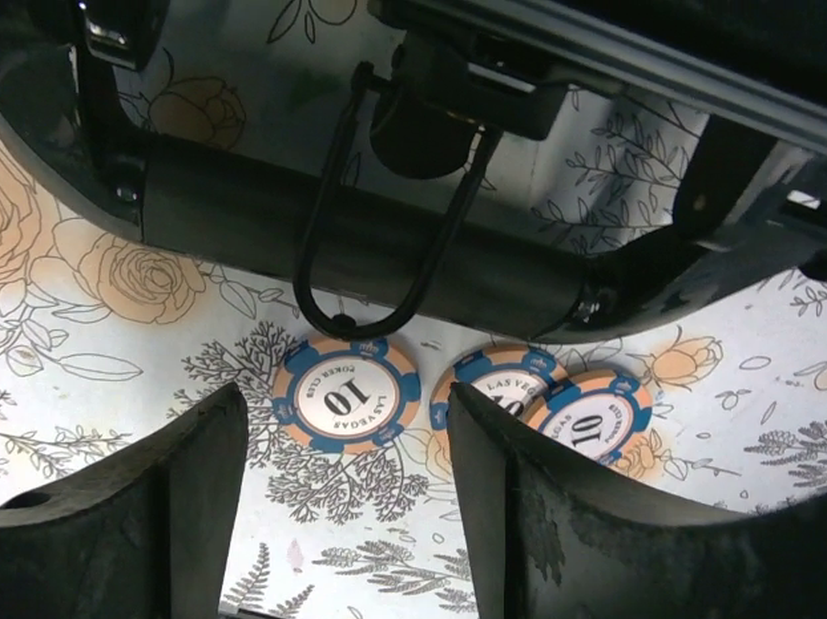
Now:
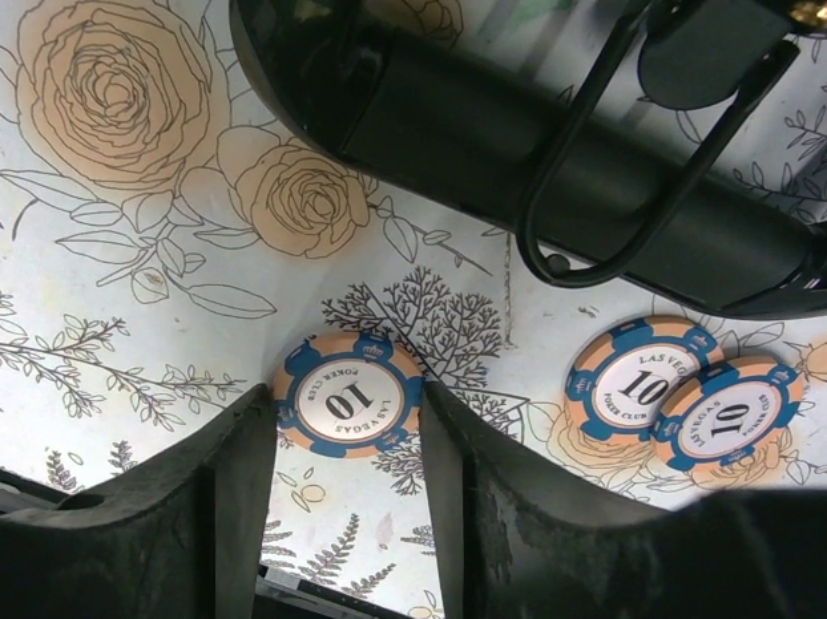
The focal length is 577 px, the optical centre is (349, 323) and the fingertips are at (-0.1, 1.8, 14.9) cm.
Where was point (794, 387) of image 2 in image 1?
[640, 395]
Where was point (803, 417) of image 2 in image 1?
[665, 419]
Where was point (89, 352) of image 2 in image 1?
out of view
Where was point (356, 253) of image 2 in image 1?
[202, 315]
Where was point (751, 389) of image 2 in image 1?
[598, 401]
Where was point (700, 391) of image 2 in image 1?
[546, 408]
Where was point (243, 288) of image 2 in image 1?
[108, 355]
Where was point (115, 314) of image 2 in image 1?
out of view
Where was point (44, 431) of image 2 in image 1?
out of view
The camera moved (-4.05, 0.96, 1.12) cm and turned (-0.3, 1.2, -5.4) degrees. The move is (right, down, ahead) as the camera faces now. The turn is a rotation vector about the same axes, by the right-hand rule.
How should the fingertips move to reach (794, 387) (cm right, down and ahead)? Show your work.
Match in image 1: (640, 395)
Lens distortion: small
Without the rotation = (640, 395) rotated by (0.3, -1.2, 5.4) degrees = (617, 417)
Disparity in x = 617 - 794 = -177 px
Pixels from centre = 617 - 349 = 268 px
Depth = (focal length * move right - pixels from centre * move ahead) / disparity = (577 * (-4.05) - 268 * 1.12) / (-177) = (-2336.85 - 300.16) / (-177) = -2637.01 / (-177) = 14.9 cm
Right of the camera = (x - centre x) * depth / focal length = (794 - 349) * 14.9 / 577 = 11.5 cm
Down from the camera = (y - centre y) * depth / focal length = (387 - 323) * 14.9 / 577 = 1.7 cm
Offset = (right, down, depth) - fingertips = (11.5, 1.7, 14.9) - (-0.1, 1.8, 14.9) = (11.6, -0.1, 0.0) cm
Between the fingers? no
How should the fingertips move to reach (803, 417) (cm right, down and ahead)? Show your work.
Match in image 1: (665, 419)
Lens distortion: small
Without the rotation = (665, 419) rotated by (0.3, -1.2, 5.4) degrees = (639, 443)
Disparity in x = 639 - 803 = -164 px
Pixels from centre = 639 - 349 = 290 px
Depth = (focal length * move right - pixels from centre * move ahead) / disparity = (577 * (-4.05) - 290 * 1.12) / (-164) = (-2336.85 - 324.8) / (-164) = -2661.65 / (-164) = 16.2 cm
Right of the camera: about 12.9 cm
Down from the camera: about 2.7 cm
Offset = (right, down, depth) - fingertips = (12.9, 2.7, 16.2) - (-0.1, 1.8, 14.9) = (13.0, 0.9, 1.3) cm
Between the fingers? no
